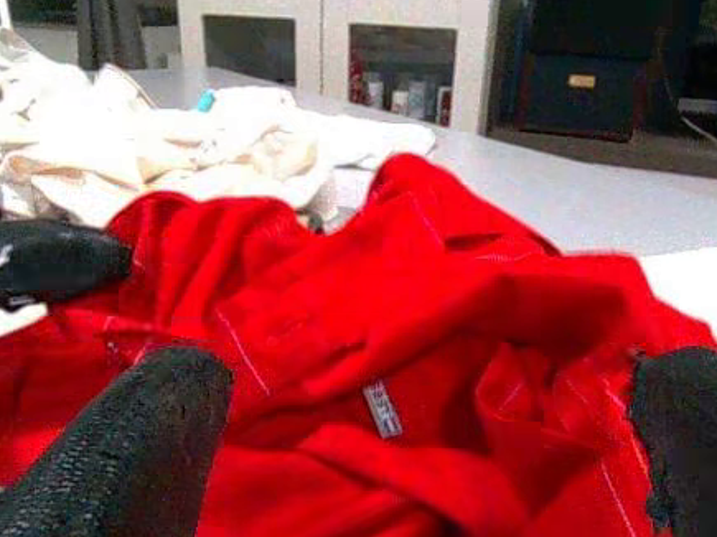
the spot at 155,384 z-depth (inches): 3.3
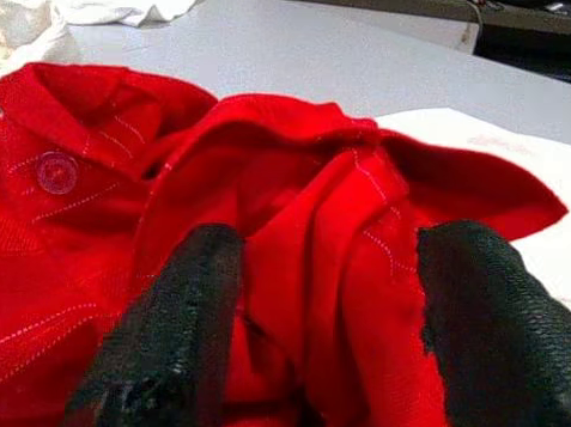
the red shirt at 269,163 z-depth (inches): 5.2
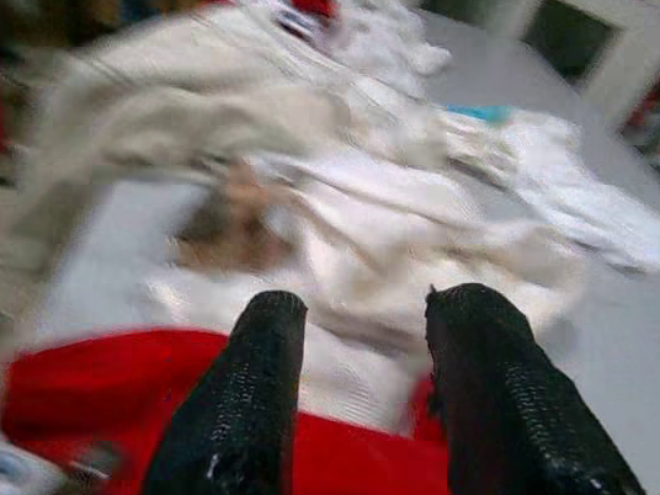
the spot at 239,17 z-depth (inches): 23.0
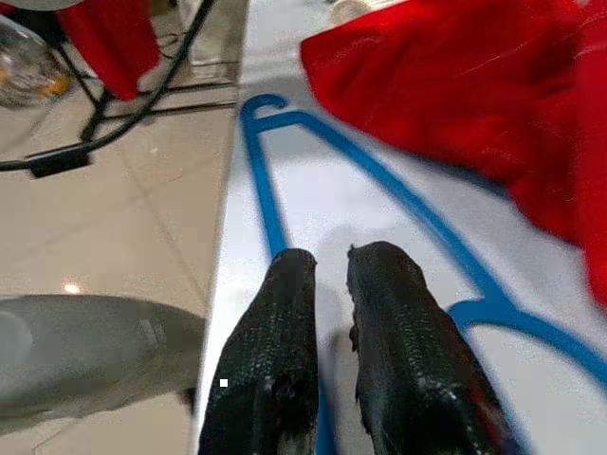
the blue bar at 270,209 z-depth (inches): 6.3
